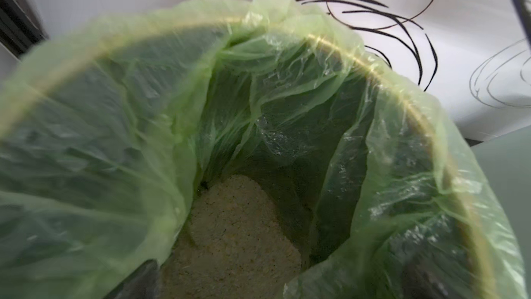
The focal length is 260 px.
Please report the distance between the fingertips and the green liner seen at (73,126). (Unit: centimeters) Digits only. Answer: 10.1
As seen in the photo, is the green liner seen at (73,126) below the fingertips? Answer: no
